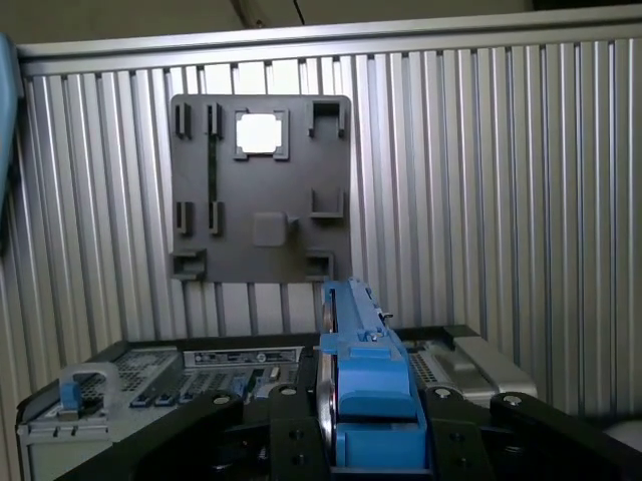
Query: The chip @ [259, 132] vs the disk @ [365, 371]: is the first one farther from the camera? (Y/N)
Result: Y.
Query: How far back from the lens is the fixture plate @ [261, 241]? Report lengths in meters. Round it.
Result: Roughly 0.32 m.
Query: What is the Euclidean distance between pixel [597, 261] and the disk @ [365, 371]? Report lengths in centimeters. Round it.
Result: Roughly 48 cm.
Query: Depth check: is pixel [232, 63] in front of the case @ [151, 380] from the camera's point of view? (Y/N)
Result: N.
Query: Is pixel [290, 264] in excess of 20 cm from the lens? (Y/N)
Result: Y.
